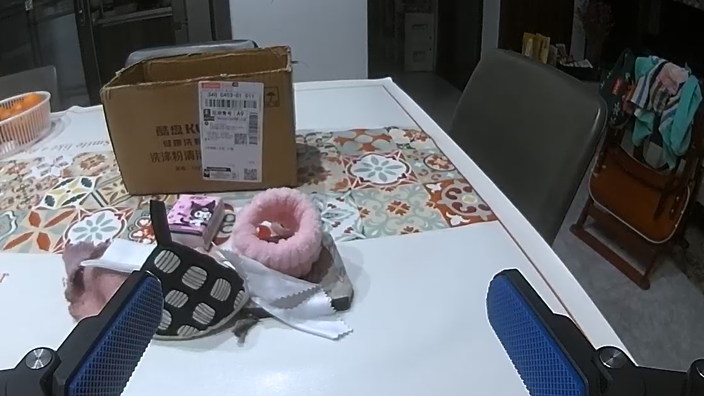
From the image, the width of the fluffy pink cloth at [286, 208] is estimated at 6.9 cm.
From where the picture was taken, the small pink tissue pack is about 38.2 cm away.
